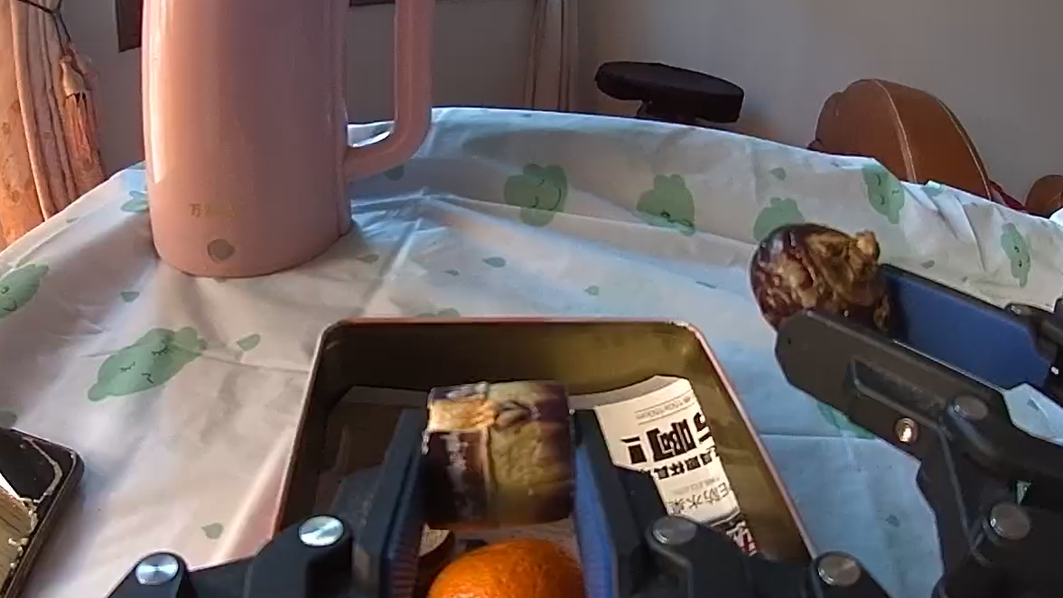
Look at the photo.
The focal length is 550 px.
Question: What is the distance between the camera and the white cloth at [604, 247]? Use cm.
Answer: The camera sees the white cloth at [604, 247] at a depth of 35.0 cm.

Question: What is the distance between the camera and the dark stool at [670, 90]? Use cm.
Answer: The camera sees the dark stool at [670, 90] at a depth of 186.3 cm.

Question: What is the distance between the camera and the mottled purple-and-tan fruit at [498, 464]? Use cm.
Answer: The camera sees the mottled purple-and-tan fruit at [498, 464] at a depth of 10.1 cm.

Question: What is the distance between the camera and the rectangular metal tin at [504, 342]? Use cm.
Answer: The camera sees the rectangular metal tin at [504, 342] at a depth of 21.8 cm.

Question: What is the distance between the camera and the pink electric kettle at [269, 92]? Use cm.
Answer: The camera sees the pink electric kettle at [269, 92] at a depth of 27.5 cm.

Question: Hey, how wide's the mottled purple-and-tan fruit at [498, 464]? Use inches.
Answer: The breadth of the mottled purple-and-tan fruit at [498, 464] is about 1.1 in.

